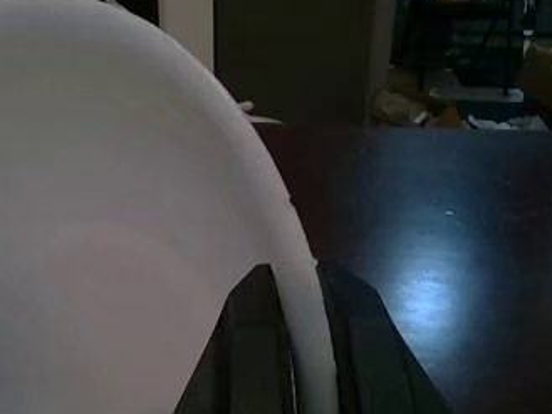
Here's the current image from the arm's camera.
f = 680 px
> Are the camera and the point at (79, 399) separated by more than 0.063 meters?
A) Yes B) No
A
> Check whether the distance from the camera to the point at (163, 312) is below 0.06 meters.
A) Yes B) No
B
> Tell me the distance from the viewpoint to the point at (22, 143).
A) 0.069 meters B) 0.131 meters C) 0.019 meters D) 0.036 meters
B
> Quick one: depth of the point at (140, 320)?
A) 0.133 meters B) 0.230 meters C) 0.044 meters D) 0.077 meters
A
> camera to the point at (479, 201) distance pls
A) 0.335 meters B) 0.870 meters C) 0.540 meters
C
